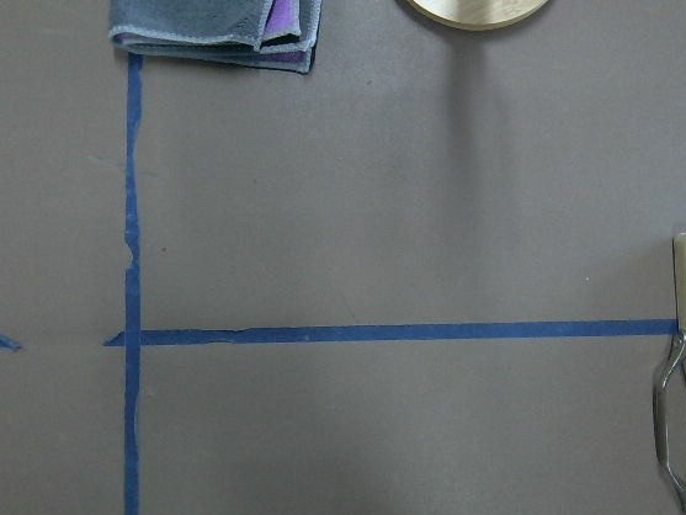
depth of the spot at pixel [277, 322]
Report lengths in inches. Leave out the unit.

14.7

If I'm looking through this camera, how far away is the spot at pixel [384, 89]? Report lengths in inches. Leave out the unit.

14.9

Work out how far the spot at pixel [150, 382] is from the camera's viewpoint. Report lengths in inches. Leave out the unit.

14.7

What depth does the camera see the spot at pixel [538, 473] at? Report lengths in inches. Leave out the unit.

14.3

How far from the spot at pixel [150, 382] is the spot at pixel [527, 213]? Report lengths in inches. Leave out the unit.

10.6

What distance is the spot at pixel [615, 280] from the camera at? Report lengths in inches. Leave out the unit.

14.5

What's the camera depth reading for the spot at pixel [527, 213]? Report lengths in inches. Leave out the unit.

14.7

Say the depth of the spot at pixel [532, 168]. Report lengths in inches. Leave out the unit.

14.7

